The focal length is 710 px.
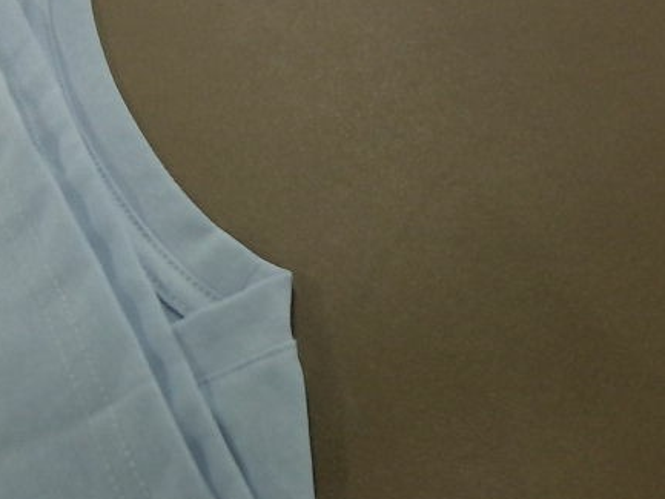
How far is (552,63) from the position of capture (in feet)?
0.686

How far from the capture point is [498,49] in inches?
8.41

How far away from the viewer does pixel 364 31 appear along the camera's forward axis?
223mm

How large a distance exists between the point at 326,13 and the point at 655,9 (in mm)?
98

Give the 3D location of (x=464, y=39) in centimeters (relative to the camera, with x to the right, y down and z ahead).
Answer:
(4.0, -6.4, 21.7)

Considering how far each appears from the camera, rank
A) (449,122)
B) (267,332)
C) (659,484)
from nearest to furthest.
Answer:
(659,484), (267,332), (449,122)

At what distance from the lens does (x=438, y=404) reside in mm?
171

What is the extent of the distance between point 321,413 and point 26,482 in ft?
0.245

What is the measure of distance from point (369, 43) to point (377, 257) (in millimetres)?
73

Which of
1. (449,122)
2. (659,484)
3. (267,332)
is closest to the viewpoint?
(659,484)

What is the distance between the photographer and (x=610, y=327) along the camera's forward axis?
0.568 feet

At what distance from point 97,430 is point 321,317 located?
6.3cm

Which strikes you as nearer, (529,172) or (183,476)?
(183,476)

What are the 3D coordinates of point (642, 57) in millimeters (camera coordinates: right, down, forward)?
(88, -55, 206)

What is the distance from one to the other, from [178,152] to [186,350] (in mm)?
64

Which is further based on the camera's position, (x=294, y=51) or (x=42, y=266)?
(x=294, y=51)

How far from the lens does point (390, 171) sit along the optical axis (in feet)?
0.658

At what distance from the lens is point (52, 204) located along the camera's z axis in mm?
204

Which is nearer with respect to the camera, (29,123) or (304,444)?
(304,444)

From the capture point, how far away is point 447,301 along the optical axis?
0.596ft

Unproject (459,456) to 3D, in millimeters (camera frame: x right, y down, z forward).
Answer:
(30, 48, 165)

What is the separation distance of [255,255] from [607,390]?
3.69 inches

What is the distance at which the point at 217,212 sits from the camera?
0.664 feet
